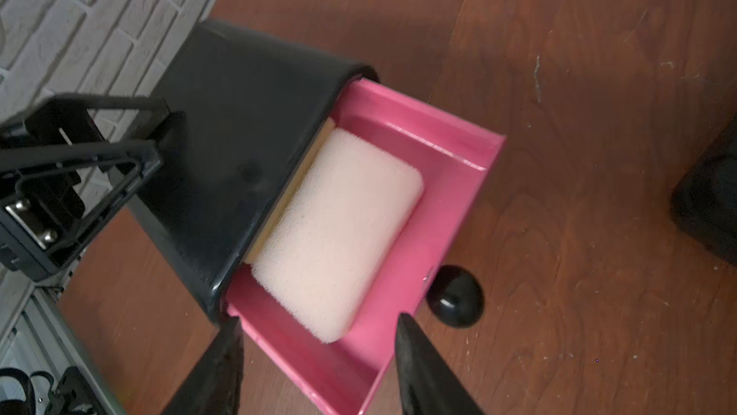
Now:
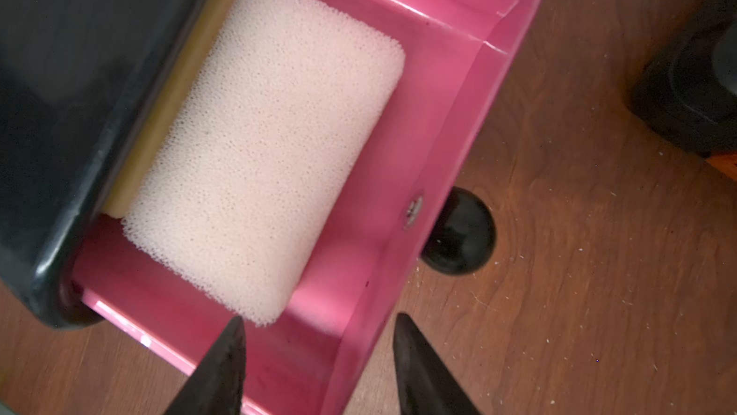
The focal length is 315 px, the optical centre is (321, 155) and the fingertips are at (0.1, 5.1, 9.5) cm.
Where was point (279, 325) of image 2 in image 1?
[337, 347]
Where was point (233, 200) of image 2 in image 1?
[314, 258]
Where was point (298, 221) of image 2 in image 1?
[351, 276]
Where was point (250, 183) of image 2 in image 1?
[324, 249]
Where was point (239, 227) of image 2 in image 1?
[316, 276]
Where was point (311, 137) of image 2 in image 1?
[362, 224]
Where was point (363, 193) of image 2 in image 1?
[396, 265]
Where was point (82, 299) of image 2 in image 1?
[226, 310]
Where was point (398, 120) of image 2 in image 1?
[424, 221]
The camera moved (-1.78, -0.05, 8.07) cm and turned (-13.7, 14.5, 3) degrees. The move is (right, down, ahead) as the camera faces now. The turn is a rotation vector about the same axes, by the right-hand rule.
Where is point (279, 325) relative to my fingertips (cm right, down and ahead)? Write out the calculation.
Match in image 1: (337, 347)
Lens distortion: small, but non-square pixels can throw off triangulation
Depth ≈ 13.4 cm
Right of the camera ≈ -1.8 cm
Down from the camera ≈ 6.8 cm
Offset = (right, down, depth) − fingertips = (-1.8, 6.8, 13.4) − (0.1, 5.1, 9.5) = (-1.9, 1.7, 3.9) cm
Between the fingers? no
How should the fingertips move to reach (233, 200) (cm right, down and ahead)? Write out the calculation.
Match in image 1: (314, 258)
Lens distortion: small, but non-square pixels can throw off triangulation
Depth ≈ 12.5 cm
Right of the camera = (x − centre x) × depth / focal length = (233 − 321) × 12.5 / 315 = -3.5 cm
Down from the camera = (y − centre y) × depth / focal length = (200 − 155) × 12.5 / 315 = 1.8 cm
Offset = (right, down, depth) − fingertips = (-3.5, 1.8, 12.5) − (0.1, 5.1, 9.5) = (-3.6, -3.3, 3.0) cm
Between the fingers? no
